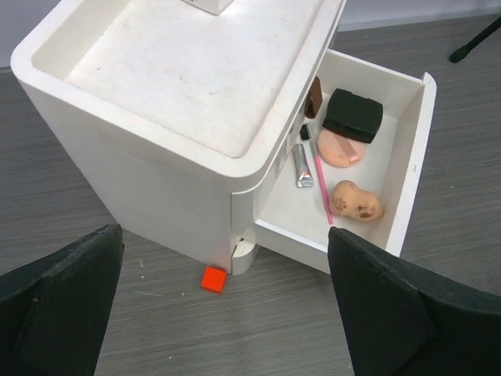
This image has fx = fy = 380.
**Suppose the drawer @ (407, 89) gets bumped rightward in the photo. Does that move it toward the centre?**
no

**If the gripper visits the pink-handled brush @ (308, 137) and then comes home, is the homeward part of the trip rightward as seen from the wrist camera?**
no

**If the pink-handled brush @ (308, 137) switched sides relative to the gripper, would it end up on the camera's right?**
no

